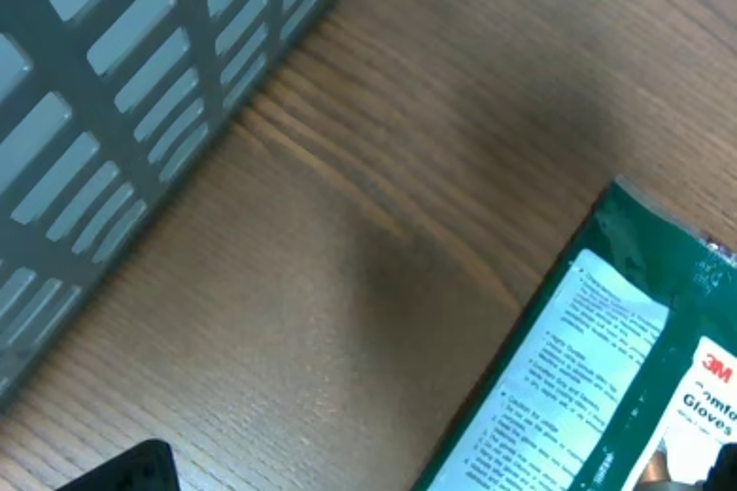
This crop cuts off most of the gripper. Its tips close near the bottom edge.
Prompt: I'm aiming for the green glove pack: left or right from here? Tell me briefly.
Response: Right.

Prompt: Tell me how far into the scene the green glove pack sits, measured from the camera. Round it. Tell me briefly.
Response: Around 28 cm.

